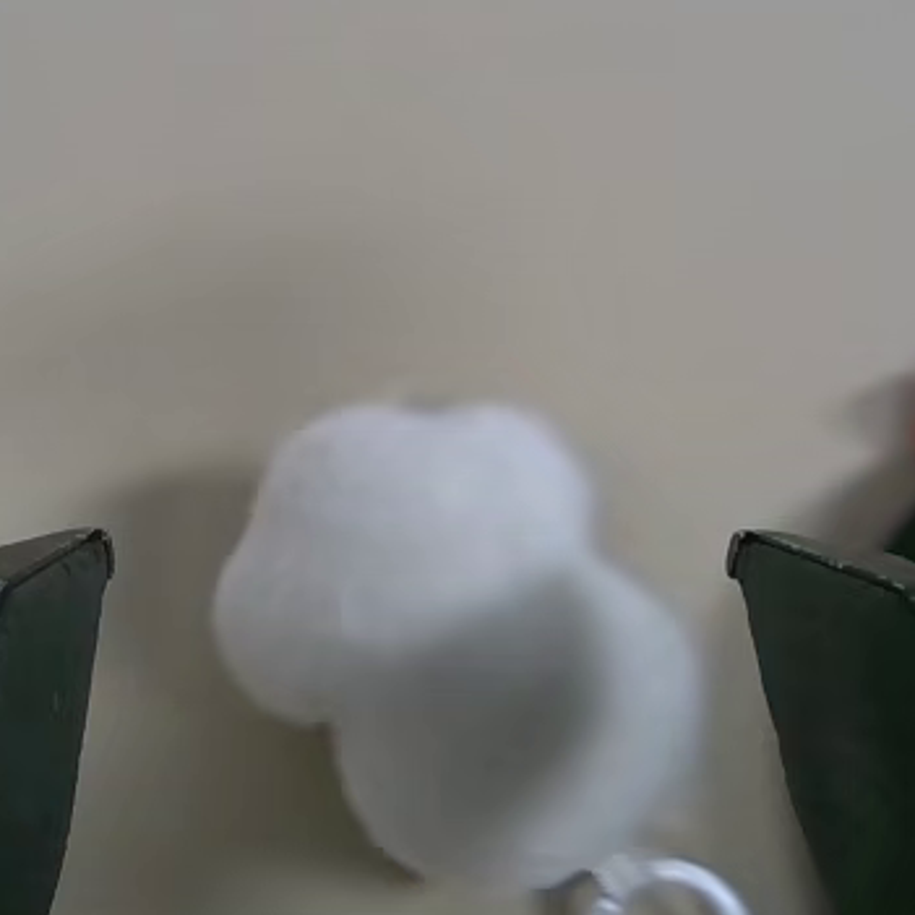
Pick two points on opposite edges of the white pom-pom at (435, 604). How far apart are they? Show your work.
Physical size ≈ 6.1 cm
Opposite edges: (290, 438), (634, 830)
Size in the image = √((634 - 290)² + (830 - 438)²) = 522 px
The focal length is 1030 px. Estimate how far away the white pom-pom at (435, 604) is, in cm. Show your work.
Depth = focal length × physical size / size in the image = 1030 × 6.1 / 522 = 12.0 cm
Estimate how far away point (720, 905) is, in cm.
13.1
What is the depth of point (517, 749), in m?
0.12
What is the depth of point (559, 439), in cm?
14.9
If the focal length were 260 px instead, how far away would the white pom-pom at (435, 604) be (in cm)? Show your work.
Depth = focal length × physical size / size in the image = 260 × 6.1 / 522 = 3.0 cm
